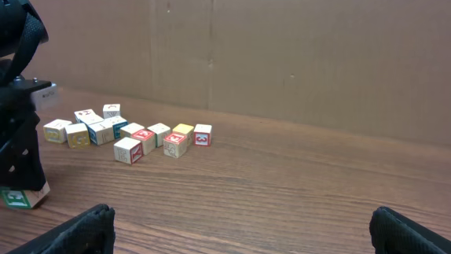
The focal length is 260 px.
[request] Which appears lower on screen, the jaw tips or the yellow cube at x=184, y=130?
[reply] the jaw tips
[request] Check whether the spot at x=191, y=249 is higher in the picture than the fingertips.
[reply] no
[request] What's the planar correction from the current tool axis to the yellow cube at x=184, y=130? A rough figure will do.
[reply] 5 inches to the left; 5 inches down
